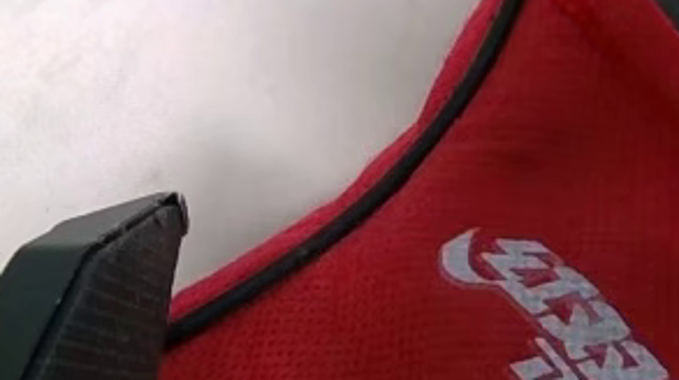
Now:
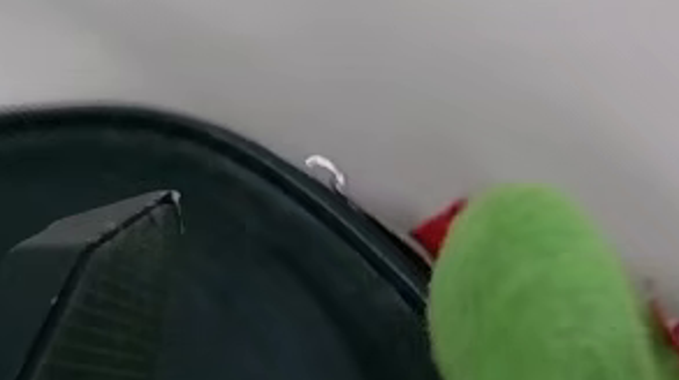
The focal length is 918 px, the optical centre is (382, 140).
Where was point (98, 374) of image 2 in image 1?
on the gripper
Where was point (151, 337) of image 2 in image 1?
on the gripper
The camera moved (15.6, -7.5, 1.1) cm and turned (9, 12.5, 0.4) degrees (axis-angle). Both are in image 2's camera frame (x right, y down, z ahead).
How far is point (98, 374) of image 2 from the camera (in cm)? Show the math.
Same point in image 1: it moves with the camera, so can't triangulate
Estimated depth ≈ 7.7 cm
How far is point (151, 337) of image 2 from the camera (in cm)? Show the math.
Same point in image 1: it moves with the camera, so can't triangulate
Estimated depth ≈ 9.4 cm
